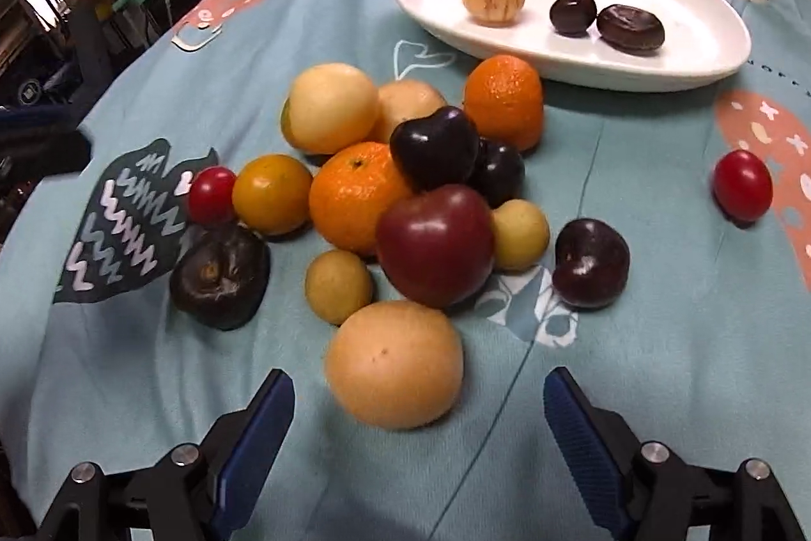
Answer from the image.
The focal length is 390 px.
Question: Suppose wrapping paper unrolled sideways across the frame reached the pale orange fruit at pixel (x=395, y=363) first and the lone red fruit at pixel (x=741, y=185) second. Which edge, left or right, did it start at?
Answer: Left.

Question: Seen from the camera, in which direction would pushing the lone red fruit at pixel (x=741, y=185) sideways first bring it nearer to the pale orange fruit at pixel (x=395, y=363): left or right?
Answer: Left.

